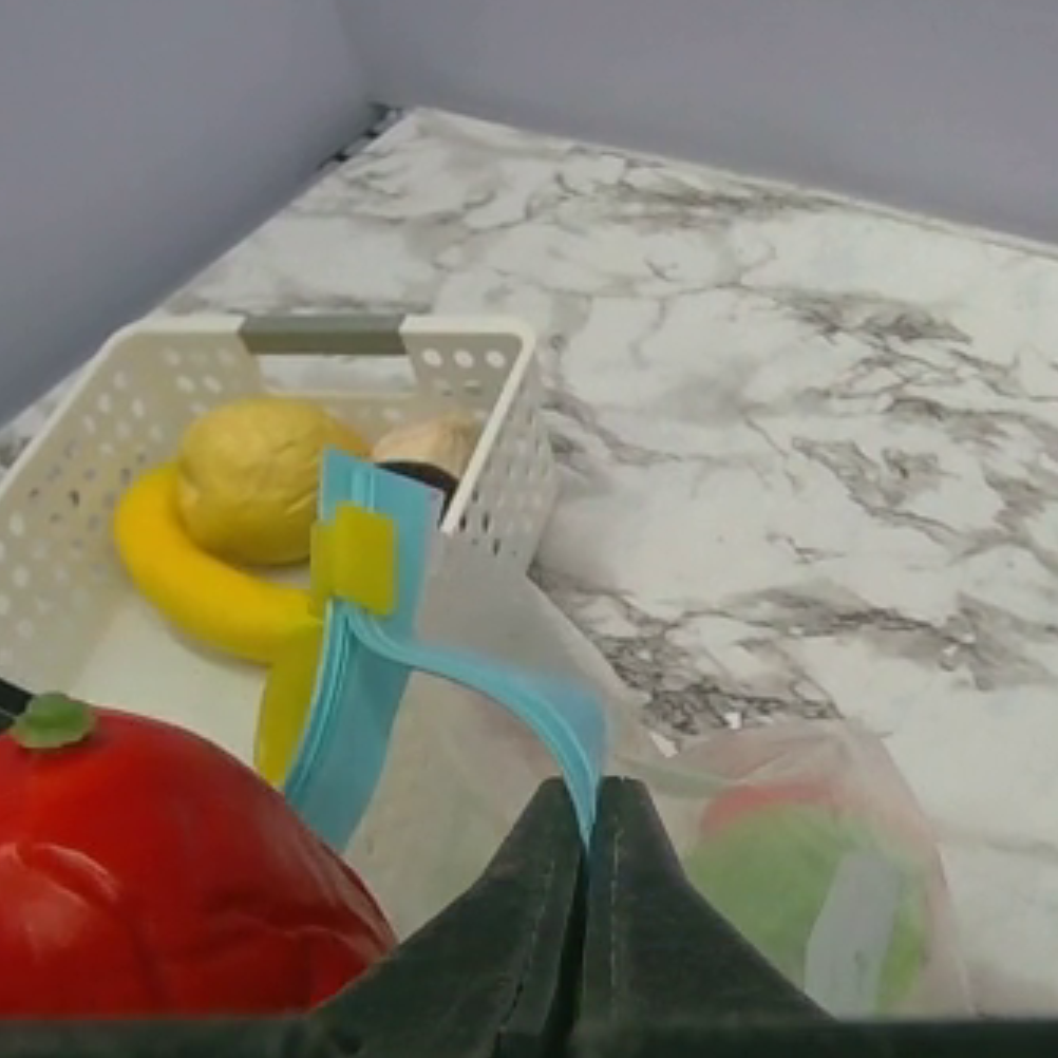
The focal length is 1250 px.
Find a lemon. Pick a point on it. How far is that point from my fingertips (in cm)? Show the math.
Where the fingertips would meet: pixel (597, 811), depth ≈ 14.9 cm
Lemon: pixel (248, 464), depth ≈ 51.5 cm
Forward = object depth - fingertip depth = 51.5 - 14.9 = 36.6 cm
Right of the fingertips ≈ -16.0 cm
Down from the fingertips ≈ -9.5 cm
Straight-line distance = √(forward² + right² + down²) = √(36.6² + (-16.0)² + (-9.5)²) = 41.1 cm
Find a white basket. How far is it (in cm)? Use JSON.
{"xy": [30, 600], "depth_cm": 51.3}
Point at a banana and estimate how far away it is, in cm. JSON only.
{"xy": [242, 616], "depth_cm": 50.8}
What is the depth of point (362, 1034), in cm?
7.8
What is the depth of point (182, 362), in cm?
56.0
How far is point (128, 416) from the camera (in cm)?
56.2
